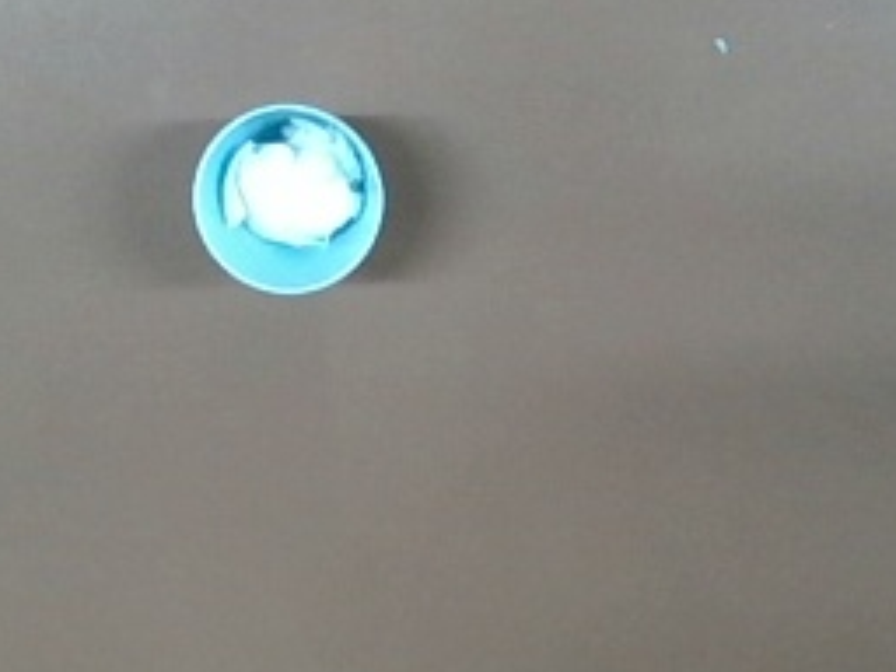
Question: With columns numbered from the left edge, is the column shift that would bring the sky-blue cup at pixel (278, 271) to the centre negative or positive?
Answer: Positive

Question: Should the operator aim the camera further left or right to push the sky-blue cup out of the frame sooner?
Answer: Right

